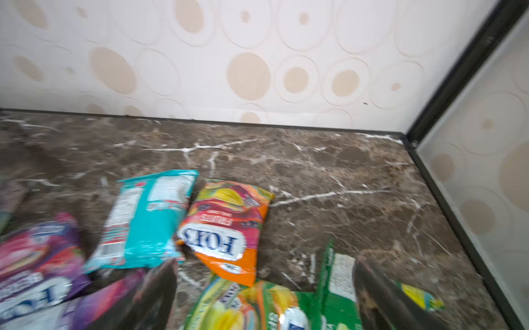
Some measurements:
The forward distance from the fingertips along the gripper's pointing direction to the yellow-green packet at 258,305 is 61 millimetres.
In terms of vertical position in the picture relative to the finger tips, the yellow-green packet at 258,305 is further down.
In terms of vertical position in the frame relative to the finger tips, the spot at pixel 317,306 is further down.
